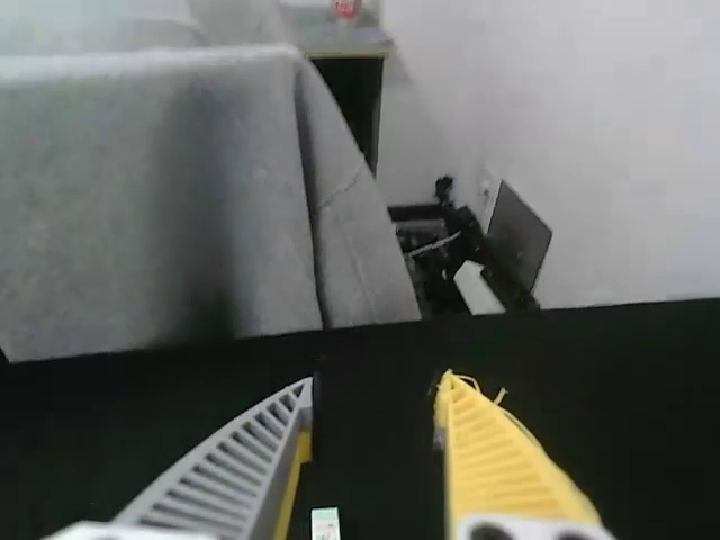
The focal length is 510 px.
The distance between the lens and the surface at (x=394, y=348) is 420 millimetres.
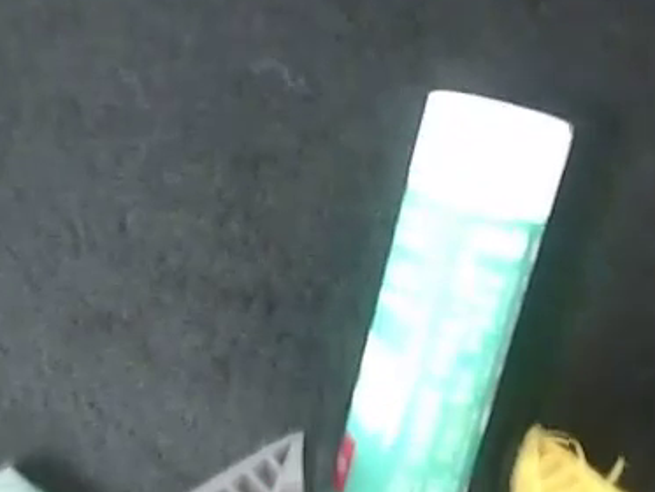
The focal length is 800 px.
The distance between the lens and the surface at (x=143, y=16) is 148 millimetres.
